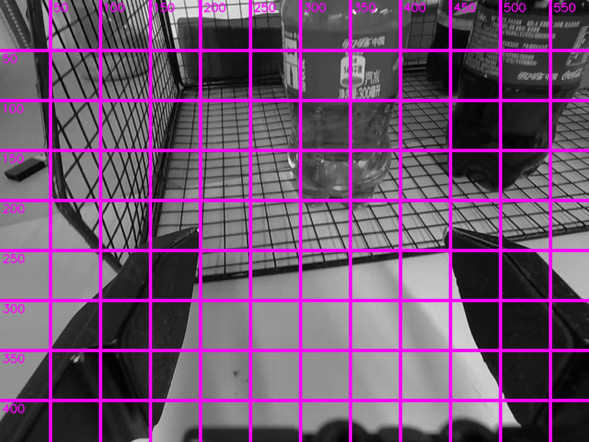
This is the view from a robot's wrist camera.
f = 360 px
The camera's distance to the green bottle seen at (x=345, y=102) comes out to 17.1cm.
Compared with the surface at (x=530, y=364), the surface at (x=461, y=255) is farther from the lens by 2.7cm.
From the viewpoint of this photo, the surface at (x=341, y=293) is 18.3cm away.
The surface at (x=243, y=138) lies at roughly 29.5cm from the camera.
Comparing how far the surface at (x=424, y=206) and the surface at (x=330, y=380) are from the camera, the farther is the surface at (x=424, y=206).
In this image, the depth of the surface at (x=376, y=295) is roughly 18.1cm.
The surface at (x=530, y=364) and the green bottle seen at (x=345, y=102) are 13.5cm apart.
